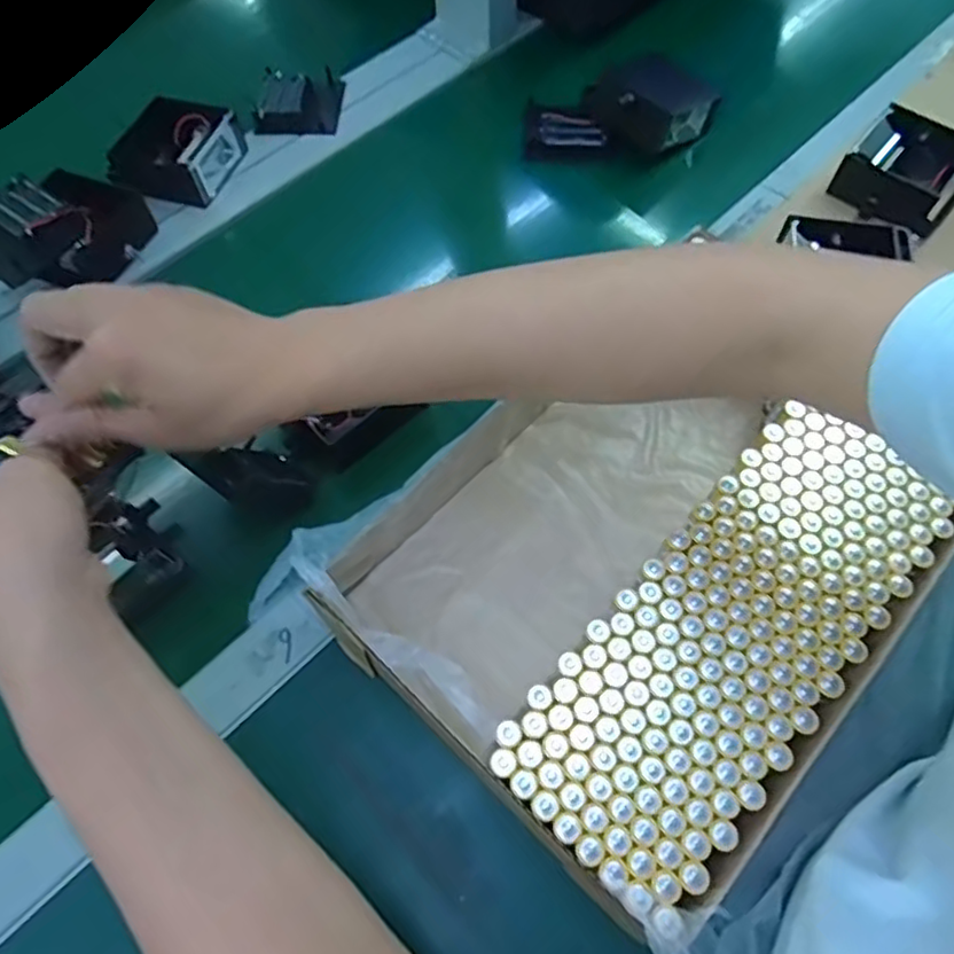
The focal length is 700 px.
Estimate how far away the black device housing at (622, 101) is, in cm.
61.8
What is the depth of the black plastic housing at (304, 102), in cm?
66.1
